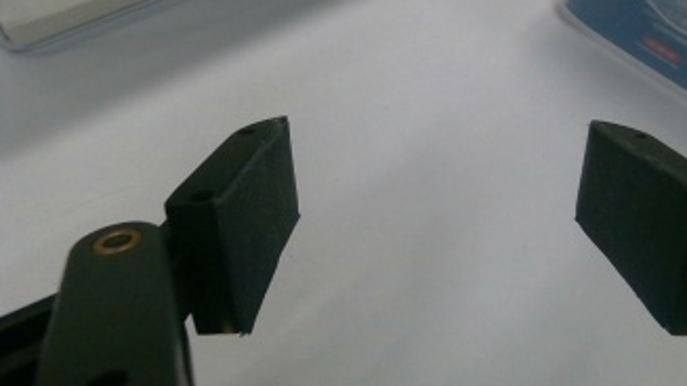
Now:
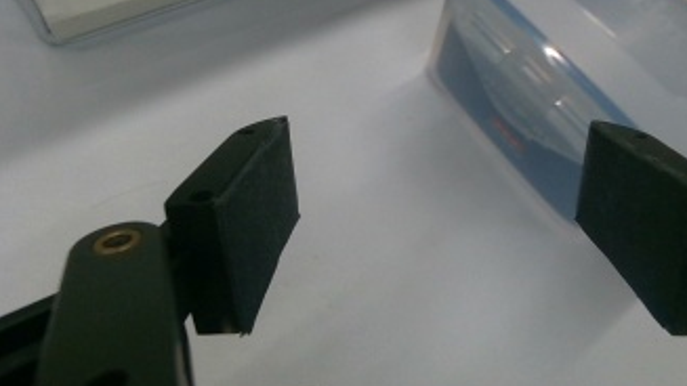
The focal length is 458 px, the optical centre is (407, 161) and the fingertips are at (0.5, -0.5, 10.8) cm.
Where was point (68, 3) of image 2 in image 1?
[25, 7]
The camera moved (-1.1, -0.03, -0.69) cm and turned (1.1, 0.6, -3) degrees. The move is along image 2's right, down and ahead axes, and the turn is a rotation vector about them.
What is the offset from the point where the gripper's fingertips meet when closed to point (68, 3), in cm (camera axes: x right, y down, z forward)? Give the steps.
Same point in image 1: (25, 7)
Lens distortion: small
Without the rotation = (25, 7) rotated by (-1.1, -0.6, 3) degrees = (28, -4)
Shift in x = 28 - 68 = -40 px
Pixels from centre = 28 - 407 = -379 px
Depth = (focal length × move right - pixels from centre × move ahead) / shift = (458 × (-1.1) - (-379) × (-0.69)) / (-40) = (-503.8 - 261.51) / (-40) = -765.31 / (-40) = 19.1 cm
Right of the camera ≈ -14.3 cm
Down from the camera ≈ -6.7 cm
From the fingertips = (right, down, depth) - fingertips = (-14.3, -6.7, 19.1) - (0.5, -0.5, 10.8) = (-14.8, -6.2, 8.3) cm
If I closed now, would that point be between the fingertips? no
